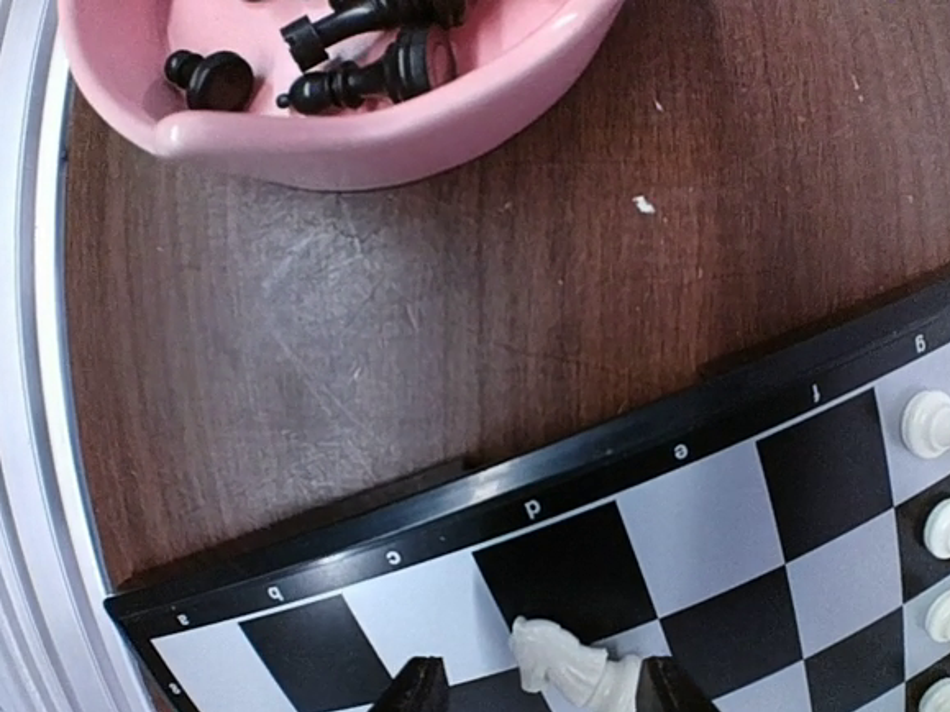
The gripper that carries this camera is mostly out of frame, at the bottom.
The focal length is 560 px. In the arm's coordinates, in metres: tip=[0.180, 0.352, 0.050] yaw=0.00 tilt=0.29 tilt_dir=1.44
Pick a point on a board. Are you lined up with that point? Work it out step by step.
Board: at (730, 529)
Spot straight below the gripper: (538, 635)
Offset right in the image ≈ 0.042 m
Offset up in the image ≈ 0.021 m
Image right, in the arm's axes = (cos(yaw), sin(yaw)) = (cos(0.00), sin(0.00)) = (1.000, 0.000)
Image up, in the arm's axes = (-sin(yaw), cos(yaw)) = (0.000, 1.000)
Move = offset right * image right + offset up * image up = 0.042 * (1.000, 0.000) + 0.021 * (0.000, 1.000) = (0.042, 0.021) m
Goal = tip + move = (0.180, 0.352) + (0.042, 0.021) = (0.222, 0.373) m
Distance to move = sqrt(0.042^2 + 0.021^2) = 0.047 m
Lined up (within 0.02 m)? 0.047 >= 0.02, so no
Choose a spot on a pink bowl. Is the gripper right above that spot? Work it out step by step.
Pink bowl: at (522, 50)
Spot straight below the gripper: (538, 635)
Offset right in the image ≈ -0.001 m
Offset up in the image ≈ 0.106 m
Image right, in the arm's axes = (cos(yaw), sin(yaw)) = (cos(0.00), sin(0.00)) = (1.000, 0.000)
Image up, in the arm's axes = (-sin(yaw), cos(yaw)) = (0.000, 1.000)
Move = offset right * image right + offset up * image up = -0.001 * (1.000, 0.000) + 0.106 * (0.000, 1.000) = (-0.001, 0.106) m
Goal = tip + move = (0.180, 0.352) + (-0.001, 0.106) = (0.179, 0.458) m
Distance to move = sqrt((-0.001)^2 + 0.106^2) = 0.106 m
Lined up (within 0.02 m)? 0.106 >= 0.02, so no
